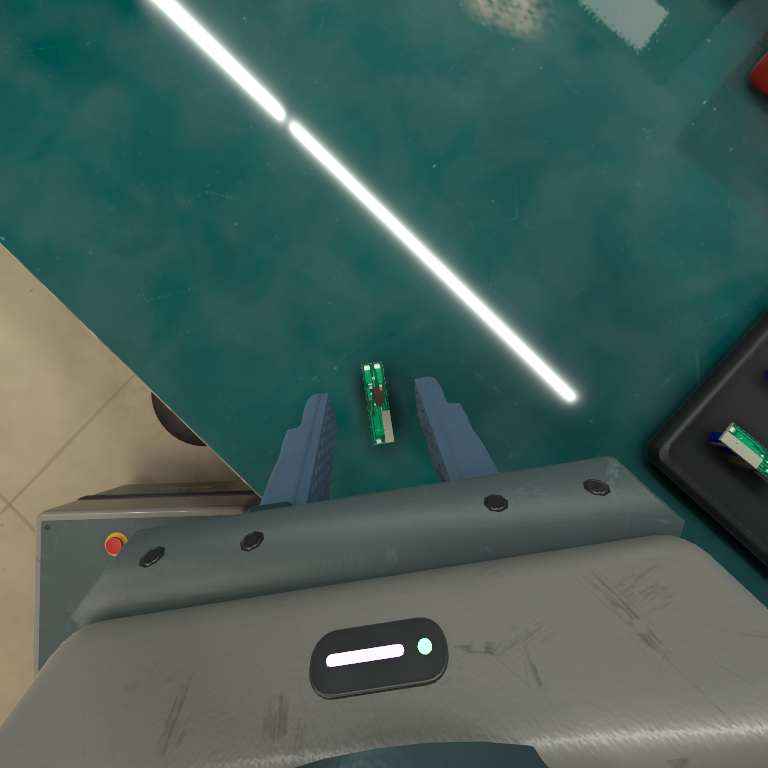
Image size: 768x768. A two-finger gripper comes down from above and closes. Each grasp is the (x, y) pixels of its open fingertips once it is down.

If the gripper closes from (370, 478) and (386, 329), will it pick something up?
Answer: Yes

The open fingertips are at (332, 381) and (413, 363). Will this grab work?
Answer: Yes

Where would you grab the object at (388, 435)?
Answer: [[349, 407], [407, 398]]

